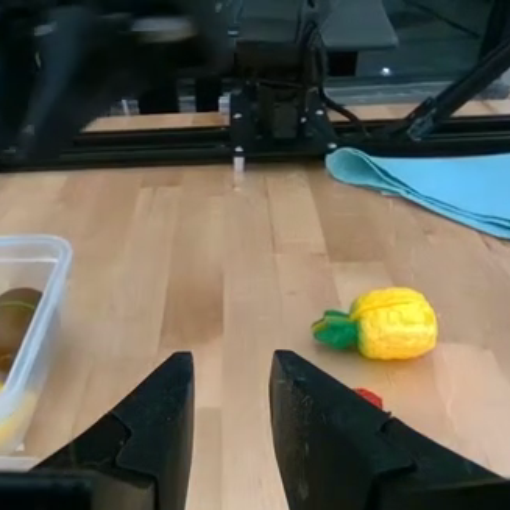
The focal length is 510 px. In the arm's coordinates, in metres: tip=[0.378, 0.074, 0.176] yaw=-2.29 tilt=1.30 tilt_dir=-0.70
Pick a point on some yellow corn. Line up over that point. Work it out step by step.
Yellow corn: at (390, 322)
Where the gripper would land: below the picture
Gap right in the picture ≈ 0.110 m
Gap up in the picture ≈ 0.176 m
Picture right, in the arm's axes = (cos(yaw), sin(yaw)) = (cos(-2.29), sin(-2.29)) = (-0.659, -0.752)
Picture up, in the arm's axes = (-sin(yaw), cos(yaw)) = (0.752, -0.659)
Move = gap right × picture right + gap up × picture up = 0.110 × (-0.659, -0.752) + 0.176 × (0.752, -0.659) = (0.060, -0.199) m
New position = tip + move = (0.378, 0.074) + (0.060, -0.199) = (0.438, -0.125) m
Distance to move = √(0.060² + (-0.199)²) = 0.208 m
Lined up before the move (within 0.02 m)? 0.208 ≥ 0.02, so no
